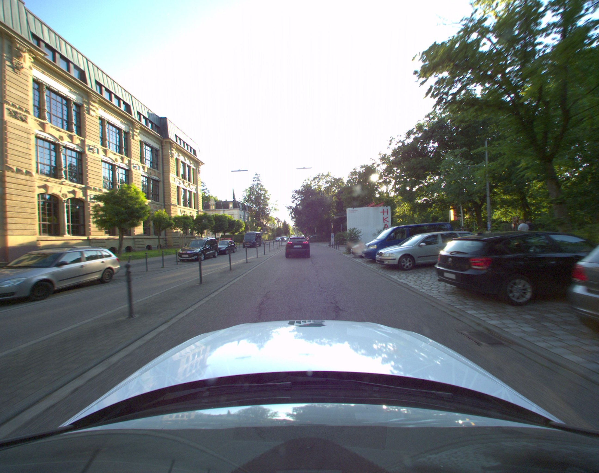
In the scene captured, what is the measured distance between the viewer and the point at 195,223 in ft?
110

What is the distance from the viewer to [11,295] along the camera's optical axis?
249 inches

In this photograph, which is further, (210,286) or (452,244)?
(210,286)

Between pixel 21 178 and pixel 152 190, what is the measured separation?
1805 cm

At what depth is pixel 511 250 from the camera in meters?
5.39

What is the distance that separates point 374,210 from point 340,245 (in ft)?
39.5

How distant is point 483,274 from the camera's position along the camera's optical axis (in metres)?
4.51

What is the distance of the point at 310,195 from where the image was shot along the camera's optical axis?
5057 centimetres

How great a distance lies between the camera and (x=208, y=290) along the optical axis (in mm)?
6323

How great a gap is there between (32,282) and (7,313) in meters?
1.28

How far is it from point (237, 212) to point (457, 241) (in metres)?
68.6

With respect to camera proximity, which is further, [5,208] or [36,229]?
[36,229]

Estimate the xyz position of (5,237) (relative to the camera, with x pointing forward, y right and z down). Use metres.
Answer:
(15.48, -20.61, 0.12)

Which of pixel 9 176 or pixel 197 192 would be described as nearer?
pixel 9 176

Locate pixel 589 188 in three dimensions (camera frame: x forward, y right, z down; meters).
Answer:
(12.11, 15.44, -2.51)

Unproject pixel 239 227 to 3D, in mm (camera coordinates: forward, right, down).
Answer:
(48010, -13754, -1551)

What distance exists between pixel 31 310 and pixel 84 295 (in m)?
1.45

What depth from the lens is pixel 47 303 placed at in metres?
6.28

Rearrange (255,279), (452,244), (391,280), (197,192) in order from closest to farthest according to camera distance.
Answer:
(452,244)
(391,280)
(255,279)
(197,192)

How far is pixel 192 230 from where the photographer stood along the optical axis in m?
33.9

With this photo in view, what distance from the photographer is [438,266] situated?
5.65 meters

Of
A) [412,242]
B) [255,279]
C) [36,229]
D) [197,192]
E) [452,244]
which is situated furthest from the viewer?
[197,192]

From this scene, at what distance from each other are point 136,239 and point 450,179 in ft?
108
